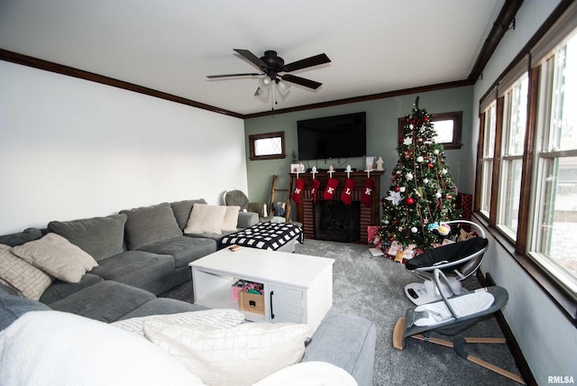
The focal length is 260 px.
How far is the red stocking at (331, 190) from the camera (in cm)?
448.8
